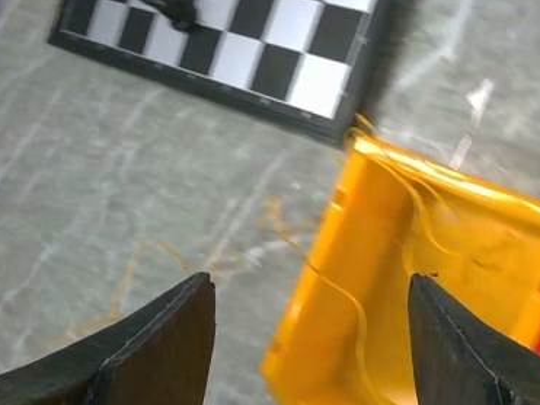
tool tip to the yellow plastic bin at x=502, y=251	21 cm
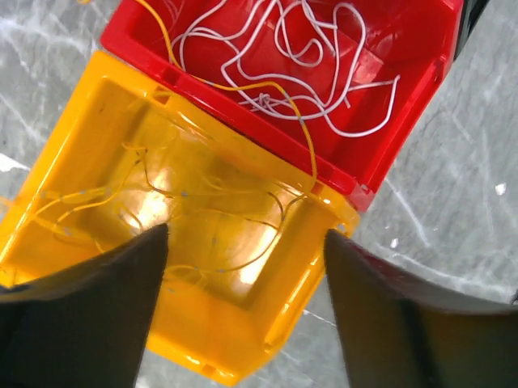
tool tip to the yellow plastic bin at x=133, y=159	12 cm
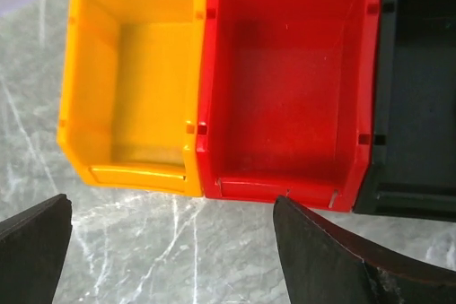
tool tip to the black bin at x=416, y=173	25 cm
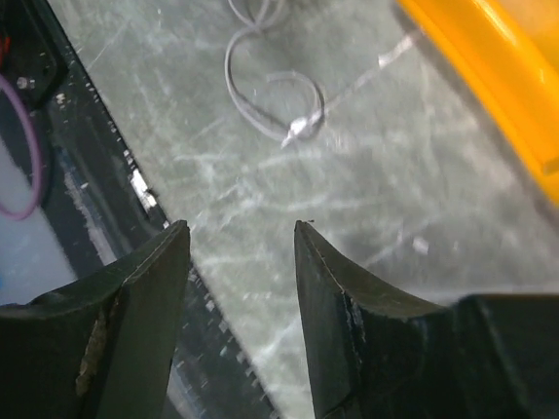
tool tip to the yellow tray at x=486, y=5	12 cm
